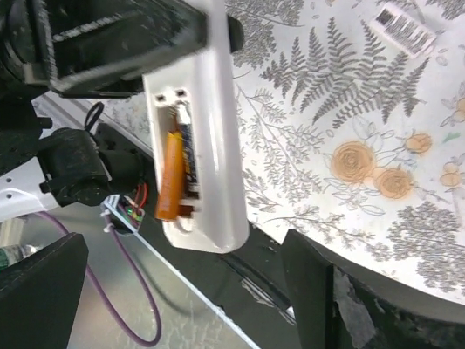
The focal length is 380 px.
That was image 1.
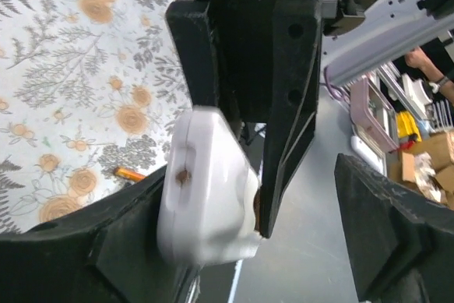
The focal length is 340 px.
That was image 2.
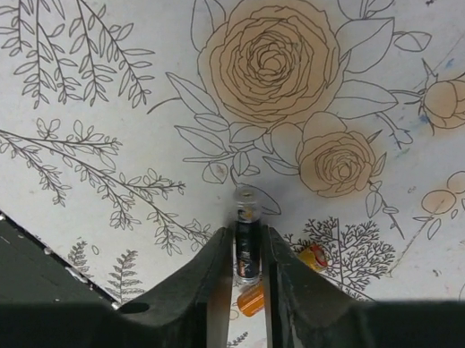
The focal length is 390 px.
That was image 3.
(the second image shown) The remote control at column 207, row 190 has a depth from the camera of 96 millimetres.
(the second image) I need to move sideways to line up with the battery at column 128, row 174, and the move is 170 millimetres to the left.
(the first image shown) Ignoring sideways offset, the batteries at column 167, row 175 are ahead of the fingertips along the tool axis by 40 millimetres.
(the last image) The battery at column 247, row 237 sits 3 millimetres from the gripper's fingertips.
